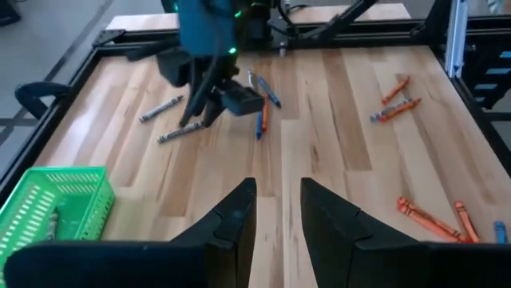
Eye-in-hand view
**Question:** Turn this picture through a full turn: is the orange crayon near x=458, y=204 then on the right or left of it?
**Answer:** Right.

**Question:** Which side, left or right, should the arm veer to deliberately nudge the grey-blue crayon near x=149, y=115?
**Answer:** Left.

**Question:** To have a horizontal scan of the image reach the orange crayon near x=458, y=204 only after the blue crayon near x=272, y=96, should it begin at the left or right edge?
**Answer:** Left.

**Question:** If you spun the picture half a turn, which of the blue crayon near x=272, y=96 or the orange crayon near x=458, y=204 would sit higher in the frame?
**Answer:** The orange crayon.

